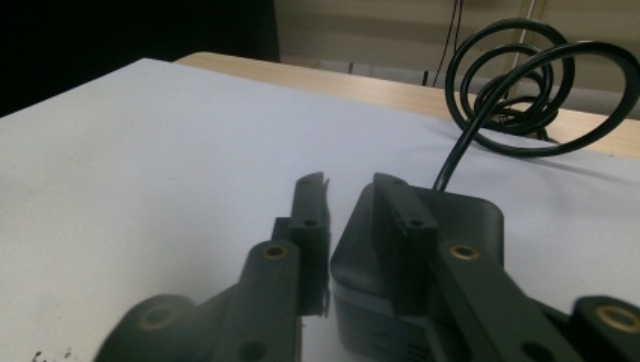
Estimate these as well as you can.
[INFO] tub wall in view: no
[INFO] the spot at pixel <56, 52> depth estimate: 27.2 inches
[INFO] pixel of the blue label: not in frame
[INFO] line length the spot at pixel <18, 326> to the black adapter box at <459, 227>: 9.2 inches
